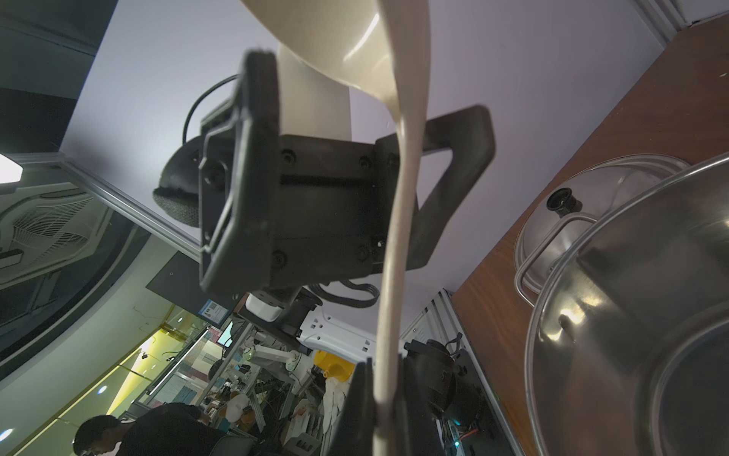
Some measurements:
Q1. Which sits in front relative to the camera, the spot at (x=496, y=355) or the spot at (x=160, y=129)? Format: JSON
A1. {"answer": "spot at (x=496, y=355)"}

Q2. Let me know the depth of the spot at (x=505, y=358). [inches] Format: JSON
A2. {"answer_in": 17.8}

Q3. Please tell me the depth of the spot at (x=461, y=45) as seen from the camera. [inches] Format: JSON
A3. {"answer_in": 22.1}

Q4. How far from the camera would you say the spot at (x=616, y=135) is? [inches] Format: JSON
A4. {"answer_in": 20.2}

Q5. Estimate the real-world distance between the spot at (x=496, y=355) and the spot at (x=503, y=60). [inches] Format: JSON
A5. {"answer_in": 22.8}

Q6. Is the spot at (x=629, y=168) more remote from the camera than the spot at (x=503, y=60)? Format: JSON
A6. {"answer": false}

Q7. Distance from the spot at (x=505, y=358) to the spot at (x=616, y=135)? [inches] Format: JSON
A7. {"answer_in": 18.5}

